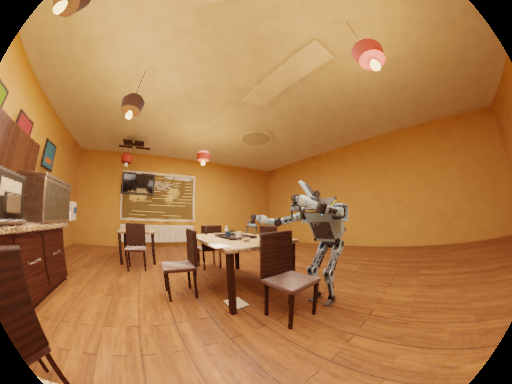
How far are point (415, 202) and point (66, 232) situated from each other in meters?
10.017

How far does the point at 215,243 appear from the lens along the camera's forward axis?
77.13 inches

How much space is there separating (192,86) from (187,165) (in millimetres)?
4143

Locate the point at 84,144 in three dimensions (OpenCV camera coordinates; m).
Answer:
(-5.709, -1.581, 3.563)

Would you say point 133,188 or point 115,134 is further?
point 133,188

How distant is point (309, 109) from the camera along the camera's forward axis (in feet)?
10.883

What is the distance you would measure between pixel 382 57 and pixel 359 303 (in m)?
2.612

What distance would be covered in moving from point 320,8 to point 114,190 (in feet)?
22.540

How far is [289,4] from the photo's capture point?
1.070 metres

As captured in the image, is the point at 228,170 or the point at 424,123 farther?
the point at 228,170

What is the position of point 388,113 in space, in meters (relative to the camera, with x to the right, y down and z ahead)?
(3.165, -1.875, 2.975)

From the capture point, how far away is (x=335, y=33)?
4.561 ft

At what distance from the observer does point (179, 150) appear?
5343 millimetres

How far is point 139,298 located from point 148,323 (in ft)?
2.084

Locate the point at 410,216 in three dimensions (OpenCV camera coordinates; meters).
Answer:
(4.158, 0.659, 3.308)

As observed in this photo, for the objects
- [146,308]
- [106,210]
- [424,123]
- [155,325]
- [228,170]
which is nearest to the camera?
[155,325]

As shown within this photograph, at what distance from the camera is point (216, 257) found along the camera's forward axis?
430.8cm

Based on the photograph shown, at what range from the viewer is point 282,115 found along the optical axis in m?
3.608

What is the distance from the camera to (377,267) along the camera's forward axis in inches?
96.37

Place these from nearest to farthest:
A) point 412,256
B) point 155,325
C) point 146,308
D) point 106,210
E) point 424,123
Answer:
point 155,325, point 146,308, point 412,256, point 424,123, point 106,210

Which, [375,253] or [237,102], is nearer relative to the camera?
[237,102]

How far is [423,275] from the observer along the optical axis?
1.506 meters

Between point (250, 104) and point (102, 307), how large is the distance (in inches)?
160.13
